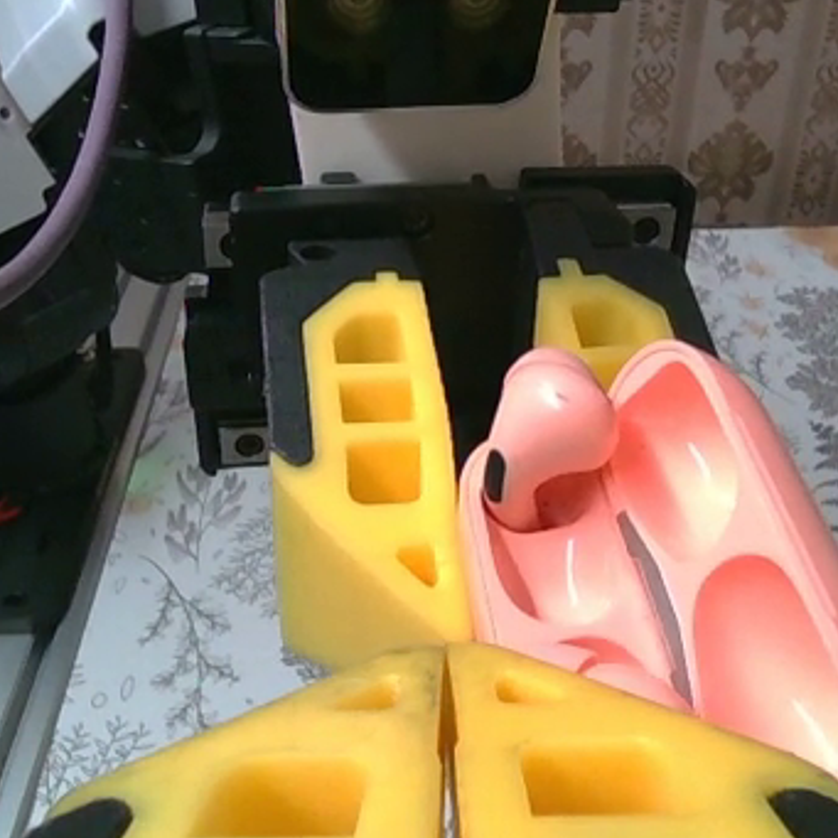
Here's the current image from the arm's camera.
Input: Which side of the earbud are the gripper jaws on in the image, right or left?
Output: left
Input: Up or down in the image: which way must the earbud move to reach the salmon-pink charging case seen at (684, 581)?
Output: down
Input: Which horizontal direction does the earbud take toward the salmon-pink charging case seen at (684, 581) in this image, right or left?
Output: right
